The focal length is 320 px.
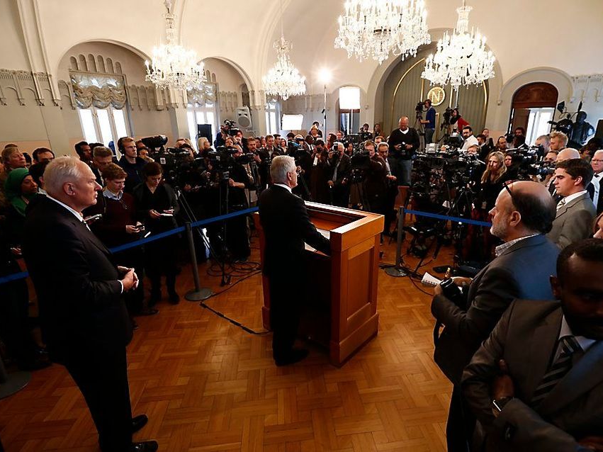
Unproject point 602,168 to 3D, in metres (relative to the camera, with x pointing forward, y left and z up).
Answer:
(3.13, -3.10, 0.59)

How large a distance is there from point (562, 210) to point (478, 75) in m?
6.52

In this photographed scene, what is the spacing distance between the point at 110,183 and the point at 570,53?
12.1 metres

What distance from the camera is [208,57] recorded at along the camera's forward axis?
1102cm

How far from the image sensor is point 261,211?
240 cm

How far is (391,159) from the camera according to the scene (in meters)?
6.14

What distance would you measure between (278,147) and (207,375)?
4986 millimetres

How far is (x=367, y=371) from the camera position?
2.65 m

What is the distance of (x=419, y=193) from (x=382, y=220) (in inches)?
88.4

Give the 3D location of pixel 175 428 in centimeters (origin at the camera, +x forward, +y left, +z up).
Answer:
(225, 86, -140)

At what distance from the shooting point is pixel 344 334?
2677mm

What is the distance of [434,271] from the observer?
14.1ft

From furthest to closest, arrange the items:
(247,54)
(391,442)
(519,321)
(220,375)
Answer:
(247,54) > (220,375) > (391,442) > (519,321)

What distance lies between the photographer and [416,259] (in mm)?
4728

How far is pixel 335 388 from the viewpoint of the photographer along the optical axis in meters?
2.49

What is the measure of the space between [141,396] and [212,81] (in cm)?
1238

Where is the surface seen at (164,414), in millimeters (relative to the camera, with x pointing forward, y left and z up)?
(2365, 983, -1364)

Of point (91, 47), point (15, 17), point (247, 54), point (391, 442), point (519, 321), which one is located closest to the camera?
point (519, 321)

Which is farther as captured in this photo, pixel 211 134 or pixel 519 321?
pixel 211 134

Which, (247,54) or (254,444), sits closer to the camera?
(254,444)

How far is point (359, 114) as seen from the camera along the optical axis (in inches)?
532

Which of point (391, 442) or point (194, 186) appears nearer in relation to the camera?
point (391, 442)

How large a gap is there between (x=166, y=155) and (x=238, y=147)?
4.57ft
